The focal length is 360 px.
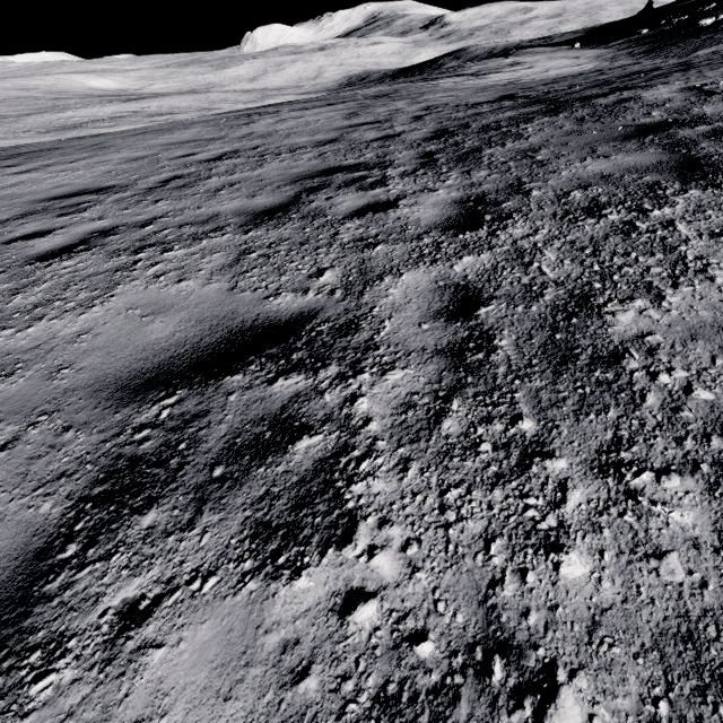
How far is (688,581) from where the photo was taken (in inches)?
41.5

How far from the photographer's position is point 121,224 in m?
4.30

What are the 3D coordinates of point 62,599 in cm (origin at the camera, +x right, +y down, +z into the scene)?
(-99, 79, 120)

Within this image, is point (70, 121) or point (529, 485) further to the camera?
point (70, 121)

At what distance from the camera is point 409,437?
5.04 feet

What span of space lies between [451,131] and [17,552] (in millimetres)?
7722

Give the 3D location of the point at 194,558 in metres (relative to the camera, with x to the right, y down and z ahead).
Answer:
(-0.58, 0.68, 1.25)

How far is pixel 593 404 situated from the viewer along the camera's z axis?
156 cm

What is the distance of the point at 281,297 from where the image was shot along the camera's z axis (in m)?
2.53

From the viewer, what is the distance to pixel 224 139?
8617mm

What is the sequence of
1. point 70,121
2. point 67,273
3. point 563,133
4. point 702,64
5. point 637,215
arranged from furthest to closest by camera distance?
point 70,121
point 702,64
point 563,133
point 67,273
point 637,215

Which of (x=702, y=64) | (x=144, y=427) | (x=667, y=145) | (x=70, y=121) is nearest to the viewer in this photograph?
(x=144, y=427)

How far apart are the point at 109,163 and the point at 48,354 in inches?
288

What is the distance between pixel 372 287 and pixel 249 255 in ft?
4.24

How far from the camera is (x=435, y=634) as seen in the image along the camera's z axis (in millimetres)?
1024

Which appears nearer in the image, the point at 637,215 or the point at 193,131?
the point at 637,215

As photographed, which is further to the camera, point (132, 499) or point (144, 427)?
point (144, 427)

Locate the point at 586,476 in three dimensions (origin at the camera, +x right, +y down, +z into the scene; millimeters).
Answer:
(826, 420, 1325)

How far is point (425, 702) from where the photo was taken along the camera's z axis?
0.92 metres

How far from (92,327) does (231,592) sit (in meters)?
2.22

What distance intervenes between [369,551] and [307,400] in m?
0.77

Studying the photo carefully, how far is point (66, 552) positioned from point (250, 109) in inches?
666

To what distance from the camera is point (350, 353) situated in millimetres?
1997
